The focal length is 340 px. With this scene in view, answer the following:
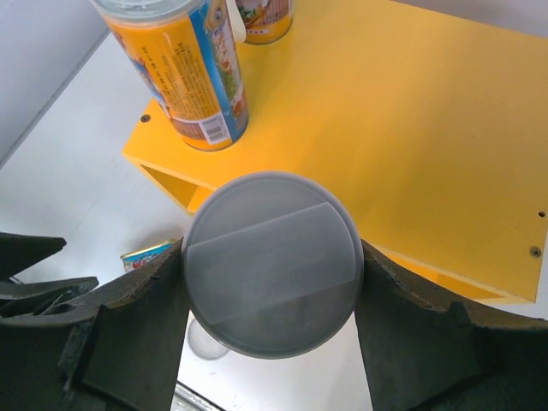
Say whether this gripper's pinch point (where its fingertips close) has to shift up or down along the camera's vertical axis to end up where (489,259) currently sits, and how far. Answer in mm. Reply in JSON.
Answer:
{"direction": "down", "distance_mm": 23}

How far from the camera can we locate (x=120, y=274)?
0.607 meters

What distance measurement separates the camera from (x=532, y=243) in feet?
0.822

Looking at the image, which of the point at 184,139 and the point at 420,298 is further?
the point at 184,139

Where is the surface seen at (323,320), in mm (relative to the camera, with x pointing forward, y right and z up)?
(112, 16, -39)

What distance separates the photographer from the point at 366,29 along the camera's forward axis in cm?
31.6

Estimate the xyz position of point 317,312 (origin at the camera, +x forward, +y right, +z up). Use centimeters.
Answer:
(11.2, 1.4, -3.6)

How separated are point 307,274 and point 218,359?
1.681ft

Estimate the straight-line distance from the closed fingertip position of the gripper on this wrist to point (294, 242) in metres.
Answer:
0.035

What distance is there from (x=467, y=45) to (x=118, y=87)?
2.240 ft

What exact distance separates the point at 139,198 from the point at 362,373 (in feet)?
1.678

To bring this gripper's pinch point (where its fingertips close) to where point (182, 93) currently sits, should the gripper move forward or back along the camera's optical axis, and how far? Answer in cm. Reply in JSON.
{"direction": "forward", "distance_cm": 5.5}

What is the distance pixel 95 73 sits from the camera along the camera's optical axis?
74.4cm

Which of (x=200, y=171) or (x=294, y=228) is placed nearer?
(x=294, y=228)

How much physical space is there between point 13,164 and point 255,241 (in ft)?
2.591

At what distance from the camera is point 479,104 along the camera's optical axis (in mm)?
287

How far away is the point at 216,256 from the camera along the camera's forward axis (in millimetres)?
116

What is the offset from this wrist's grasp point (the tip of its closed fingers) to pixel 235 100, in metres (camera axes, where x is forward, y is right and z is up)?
(0.093, -0.028, 0.093)

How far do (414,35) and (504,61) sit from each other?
83mm

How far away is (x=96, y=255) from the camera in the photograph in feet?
2.032

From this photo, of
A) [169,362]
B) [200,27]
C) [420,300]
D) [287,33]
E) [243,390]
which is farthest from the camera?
[243,390]

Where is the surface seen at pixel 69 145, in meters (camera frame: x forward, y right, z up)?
(0.692, -0.432, 0.126)

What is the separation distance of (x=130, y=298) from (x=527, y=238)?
284 millimetres

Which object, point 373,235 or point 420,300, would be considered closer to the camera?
point 420,300

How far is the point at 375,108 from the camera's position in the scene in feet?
0.953

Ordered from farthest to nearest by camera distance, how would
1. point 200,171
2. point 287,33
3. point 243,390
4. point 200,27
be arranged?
point 243,390 → point 287,33 → point 200,171 → point 200,27

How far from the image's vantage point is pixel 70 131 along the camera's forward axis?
2.302 ft
